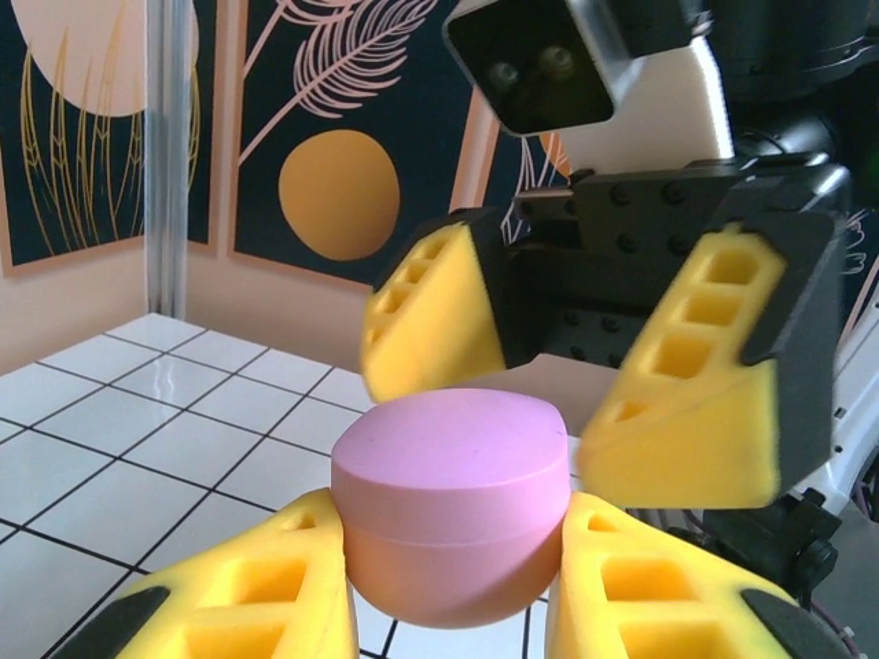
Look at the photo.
The true width of the pink charging case is three centimetres.
The pink charging case has a depth from the camera of seven centimetres.
